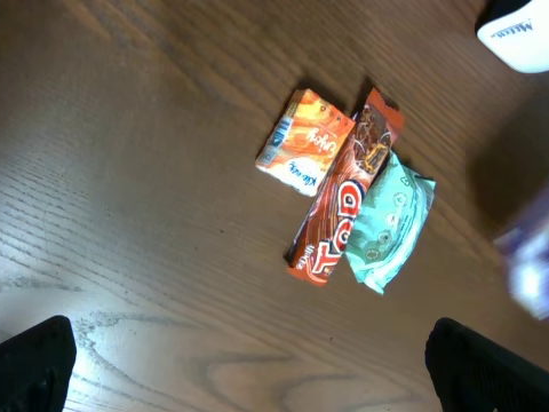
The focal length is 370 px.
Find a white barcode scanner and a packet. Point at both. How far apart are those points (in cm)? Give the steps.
White barcode scanner: at (541, 33), depth ~ 31.0 cm
Packet: at (320, 240), depth ~ 33.3 cm
Offset in the image plane ~ 25.4 cm
Depth offset = 33.3 - 31.0 = 2.3 cm
Distance = sqrt(offset in the image plane**2 + depth offset**2) = sqrt(25.4**2 + 2.3**2) = 25.5 cm
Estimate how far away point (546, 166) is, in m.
0.424
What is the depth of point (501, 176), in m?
0.407
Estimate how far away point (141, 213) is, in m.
0.299
